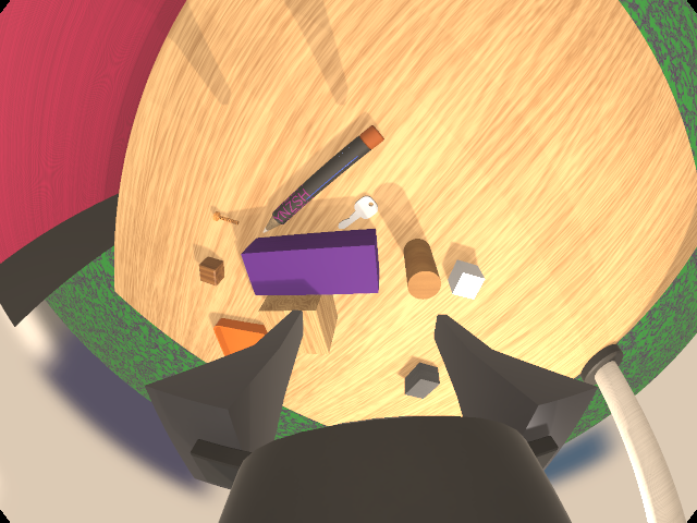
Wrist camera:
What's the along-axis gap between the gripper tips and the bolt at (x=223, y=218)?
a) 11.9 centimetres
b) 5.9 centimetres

a) 11.9 centimetres

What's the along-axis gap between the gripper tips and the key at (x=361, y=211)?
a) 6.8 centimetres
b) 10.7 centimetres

b) 10.7 centimetres

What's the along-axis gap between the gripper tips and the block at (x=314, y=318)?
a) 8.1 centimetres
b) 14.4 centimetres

a) 8.1 centimetres

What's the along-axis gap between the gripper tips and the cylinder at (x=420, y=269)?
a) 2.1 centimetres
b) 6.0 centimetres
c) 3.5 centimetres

b) 6.0 centimetres

